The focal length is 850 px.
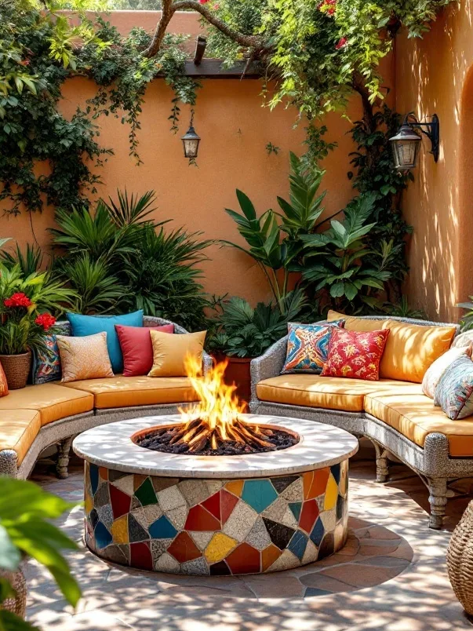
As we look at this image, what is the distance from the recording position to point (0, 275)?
6636 mm

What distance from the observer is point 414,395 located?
586 centimetres

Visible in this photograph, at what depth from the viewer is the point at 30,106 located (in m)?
7.61

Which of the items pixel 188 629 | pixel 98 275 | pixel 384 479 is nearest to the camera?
pixel 188 629

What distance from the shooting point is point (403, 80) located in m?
8.10

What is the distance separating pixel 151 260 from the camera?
7817 millimetres

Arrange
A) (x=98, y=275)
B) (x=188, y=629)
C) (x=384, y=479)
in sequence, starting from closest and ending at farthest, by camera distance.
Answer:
1. (x=188, y=629)
2. (x=384, y=479)
3. (x=98, y=275)

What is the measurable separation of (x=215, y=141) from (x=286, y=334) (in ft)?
7.06

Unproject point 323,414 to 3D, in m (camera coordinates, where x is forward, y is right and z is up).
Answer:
(6.25, 0.64, -0.73)

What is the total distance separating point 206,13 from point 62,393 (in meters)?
3.66

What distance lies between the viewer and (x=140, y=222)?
26.9 feet

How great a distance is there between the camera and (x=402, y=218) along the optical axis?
8.24 meters

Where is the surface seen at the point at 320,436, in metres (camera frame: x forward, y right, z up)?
(4.88, 0.48, -0.70)

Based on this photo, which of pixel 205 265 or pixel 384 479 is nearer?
pixel 384 479

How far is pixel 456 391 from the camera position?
498 cm

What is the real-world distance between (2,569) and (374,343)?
4.57m

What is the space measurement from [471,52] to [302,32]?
156 cm

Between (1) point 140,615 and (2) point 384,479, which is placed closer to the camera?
(1) point 140,615

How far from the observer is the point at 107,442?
468 centimetres

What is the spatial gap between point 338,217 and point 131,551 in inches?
197

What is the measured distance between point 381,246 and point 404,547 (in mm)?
4049

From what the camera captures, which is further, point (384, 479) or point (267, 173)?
point (267, 173)

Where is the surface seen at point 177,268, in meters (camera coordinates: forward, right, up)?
(7.86, -0.55, 0.43)
